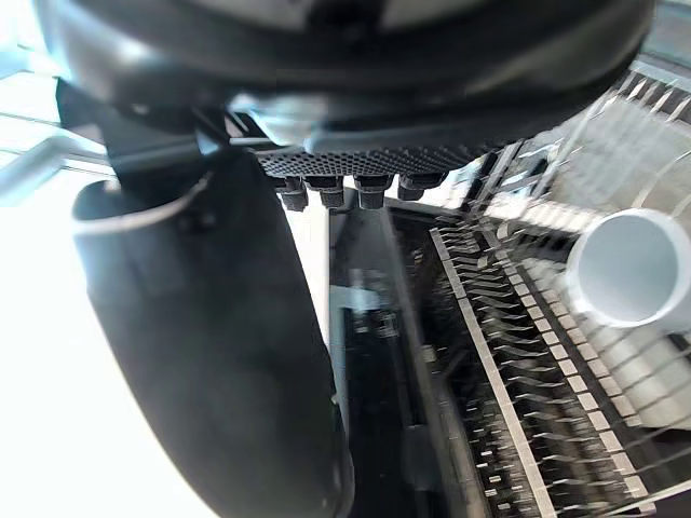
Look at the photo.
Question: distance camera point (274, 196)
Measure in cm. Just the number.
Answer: 6.4

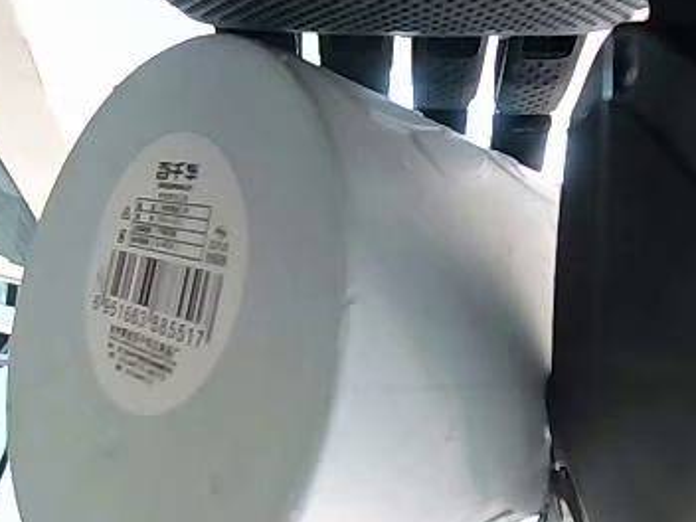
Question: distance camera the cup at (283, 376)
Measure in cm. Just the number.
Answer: 5.7

